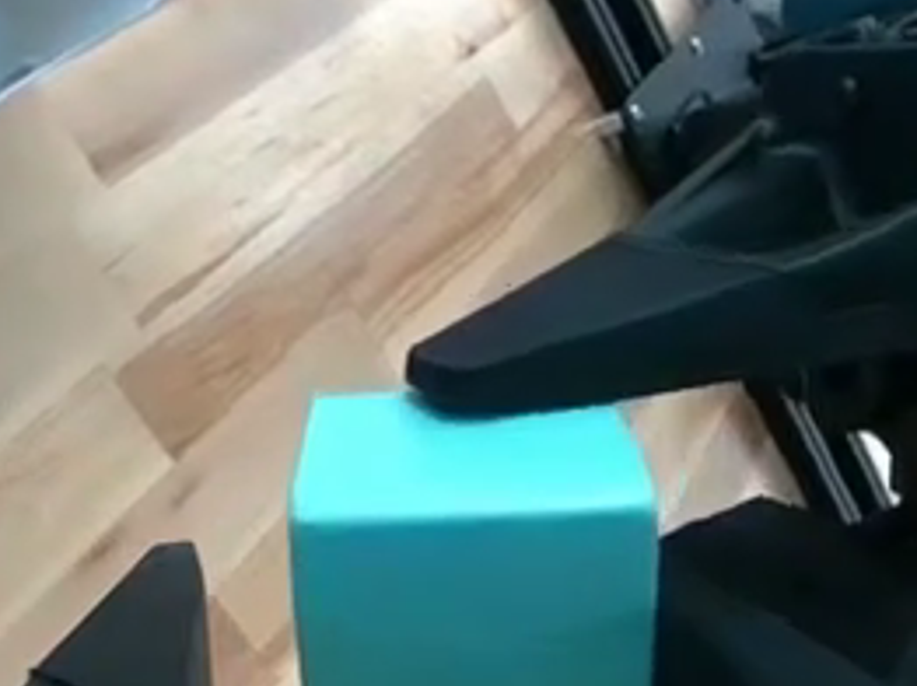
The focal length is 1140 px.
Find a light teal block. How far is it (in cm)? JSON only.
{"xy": [474, 523], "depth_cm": 10.0}
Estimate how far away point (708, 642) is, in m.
0.088
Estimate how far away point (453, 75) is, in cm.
56.8
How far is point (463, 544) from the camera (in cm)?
10.1
